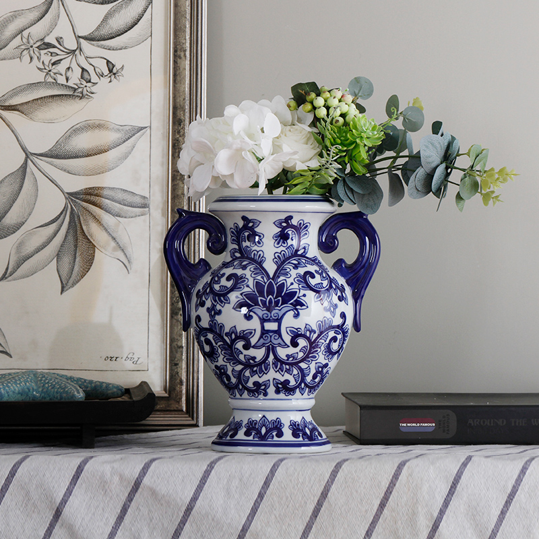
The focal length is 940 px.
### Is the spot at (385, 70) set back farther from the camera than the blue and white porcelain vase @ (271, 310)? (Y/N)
Y.

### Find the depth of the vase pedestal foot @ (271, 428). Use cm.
~99.9 centimetres.

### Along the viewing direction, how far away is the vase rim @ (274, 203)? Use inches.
~39.9 inches.

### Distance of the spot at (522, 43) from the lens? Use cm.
~131.2 centimetres.

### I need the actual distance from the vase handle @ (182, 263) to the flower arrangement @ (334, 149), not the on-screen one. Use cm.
~21.4 centimetres.

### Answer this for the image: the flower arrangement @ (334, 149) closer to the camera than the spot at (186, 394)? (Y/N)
Y.

